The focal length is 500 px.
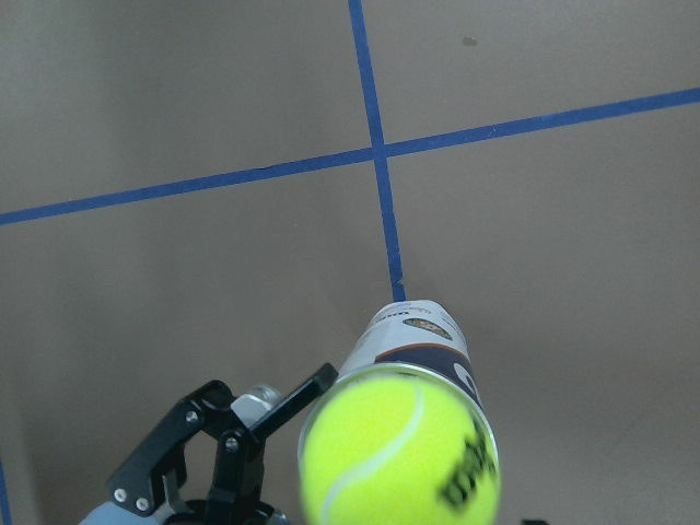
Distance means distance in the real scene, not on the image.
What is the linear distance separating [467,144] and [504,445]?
0.233 m

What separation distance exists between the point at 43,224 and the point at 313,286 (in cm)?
25.3

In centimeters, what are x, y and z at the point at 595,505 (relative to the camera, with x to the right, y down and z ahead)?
(18.6, 18.6, 38.1)

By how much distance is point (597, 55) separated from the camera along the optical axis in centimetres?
36.1

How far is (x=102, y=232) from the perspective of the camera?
44.0 centimetres

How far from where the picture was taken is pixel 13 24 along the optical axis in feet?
1.448

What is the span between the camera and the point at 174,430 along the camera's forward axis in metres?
0.265

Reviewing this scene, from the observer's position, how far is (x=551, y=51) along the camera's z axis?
0.366m

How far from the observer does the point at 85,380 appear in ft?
1.486

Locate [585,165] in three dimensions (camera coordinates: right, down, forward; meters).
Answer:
(0.171, -0.069, 0.367)

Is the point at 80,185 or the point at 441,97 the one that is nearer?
the point at 441,97

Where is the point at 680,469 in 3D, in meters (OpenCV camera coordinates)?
(0.243, 0.154, 0.368)

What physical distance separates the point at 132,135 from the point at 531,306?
35.4 centimetres

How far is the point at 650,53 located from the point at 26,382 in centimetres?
58.2

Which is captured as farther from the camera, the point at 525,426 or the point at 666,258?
the point at 525,426

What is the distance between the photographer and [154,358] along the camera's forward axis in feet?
1.441

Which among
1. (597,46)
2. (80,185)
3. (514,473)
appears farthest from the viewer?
(80,185)

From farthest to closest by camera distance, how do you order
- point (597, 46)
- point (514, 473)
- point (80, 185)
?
1. point (80, 185)
2. point (514, 473)
3. point (597, 46)

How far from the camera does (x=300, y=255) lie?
410 millimetres

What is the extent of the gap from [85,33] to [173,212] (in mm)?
172

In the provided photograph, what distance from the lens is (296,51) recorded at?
1.308 feet

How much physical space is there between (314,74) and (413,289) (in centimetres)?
18.6
